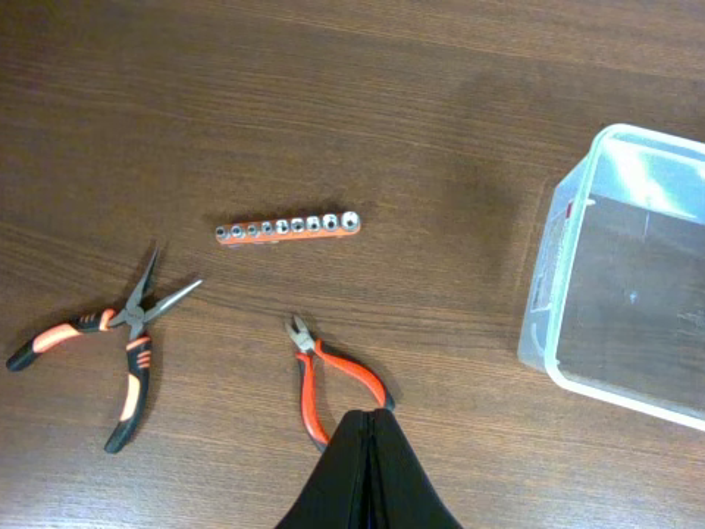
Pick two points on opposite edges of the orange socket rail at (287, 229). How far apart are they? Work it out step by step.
Actual size ≈ 12.1 cm
Edge pixels: (216, 236), (361, 222)
Size in pixels = √((361 − 216)² + (236 − 222)²) = 146 px
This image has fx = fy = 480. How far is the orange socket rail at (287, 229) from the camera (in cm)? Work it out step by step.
Distance = focal length × actual size / size in pixels = 480 × 12.1 / 146 = 39.8 cm
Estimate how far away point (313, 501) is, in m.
0.060
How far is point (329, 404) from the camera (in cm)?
39.0
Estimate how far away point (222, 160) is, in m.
0.422
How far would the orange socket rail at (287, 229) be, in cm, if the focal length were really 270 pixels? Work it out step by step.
Distance = focal length × actual size / size in pixels = 270 × 12.1 / 146 = 22.4 cm
